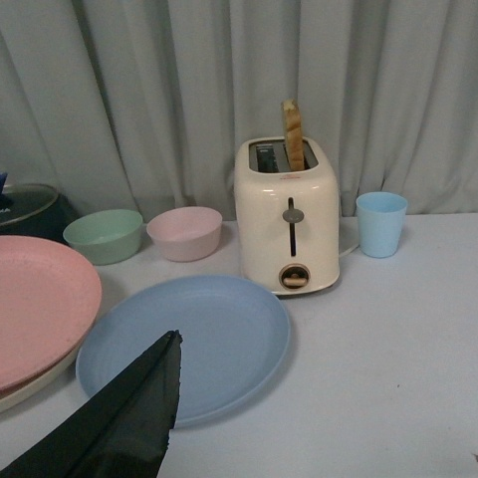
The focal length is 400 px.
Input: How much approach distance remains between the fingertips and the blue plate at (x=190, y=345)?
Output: 26.3 centimetres ahead.
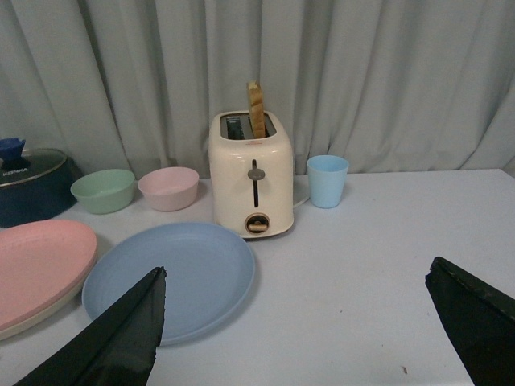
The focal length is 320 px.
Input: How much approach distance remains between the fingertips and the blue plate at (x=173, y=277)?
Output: 26.5 centimetres ahead.
